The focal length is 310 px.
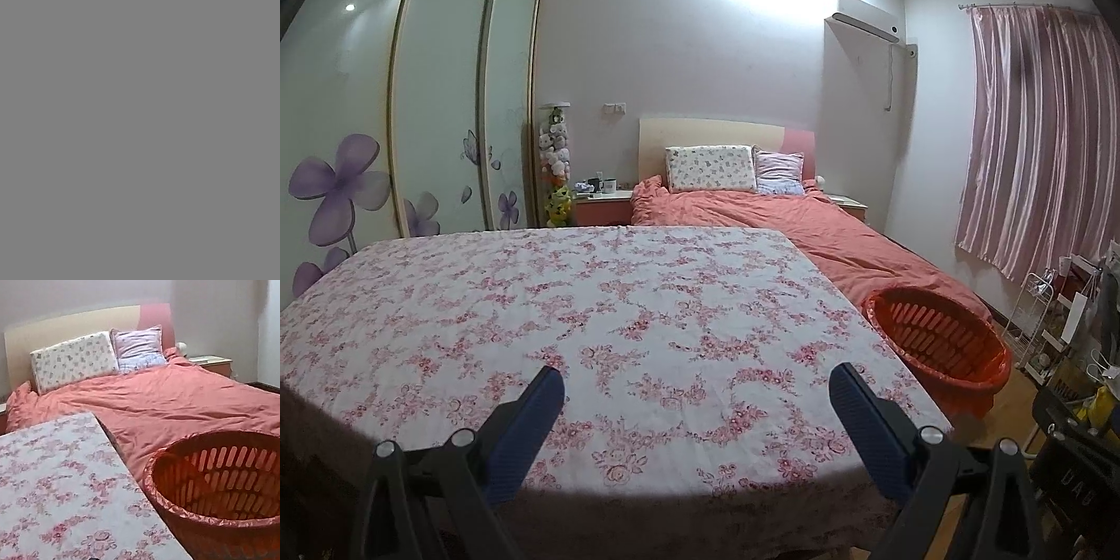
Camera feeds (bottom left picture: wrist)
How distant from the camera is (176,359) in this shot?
8.442ft

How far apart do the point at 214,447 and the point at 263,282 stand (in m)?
3.13

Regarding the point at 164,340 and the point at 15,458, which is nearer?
the point at 15,458

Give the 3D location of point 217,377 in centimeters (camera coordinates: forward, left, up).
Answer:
(200.5, -50.7, 28.9)

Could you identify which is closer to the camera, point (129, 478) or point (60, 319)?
point (129, 478)

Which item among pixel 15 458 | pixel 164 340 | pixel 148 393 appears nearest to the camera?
pixel 15 458

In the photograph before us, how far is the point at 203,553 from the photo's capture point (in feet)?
1.15

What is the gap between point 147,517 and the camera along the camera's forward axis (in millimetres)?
331

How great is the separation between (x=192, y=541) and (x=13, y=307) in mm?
2506

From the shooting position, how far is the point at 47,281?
2.33 metres

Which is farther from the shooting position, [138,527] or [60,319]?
[60,319]

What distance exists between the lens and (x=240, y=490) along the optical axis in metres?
0.56

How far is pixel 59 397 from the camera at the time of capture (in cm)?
206.7

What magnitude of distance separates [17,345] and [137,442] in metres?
1.67

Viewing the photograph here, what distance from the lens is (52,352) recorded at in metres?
2.31

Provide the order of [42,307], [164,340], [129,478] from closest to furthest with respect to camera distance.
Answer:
[129,478], [42,307], [164,340]

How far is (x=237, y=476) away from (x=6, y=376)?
7.675 feet

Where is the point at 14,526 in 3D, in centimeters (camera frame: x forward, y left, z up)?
(35.5, 16.8, -12.2)

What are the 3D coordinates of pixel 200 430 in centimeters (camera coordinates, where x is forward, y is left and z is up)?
(120.2, -24.0, -3.9)

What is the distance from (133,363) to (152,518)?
2.23 metres

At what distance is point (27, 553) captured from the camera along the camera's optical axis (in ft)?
1.00

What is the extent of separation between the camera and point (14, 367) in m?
2.33

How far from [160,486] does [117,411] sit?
1153 mm
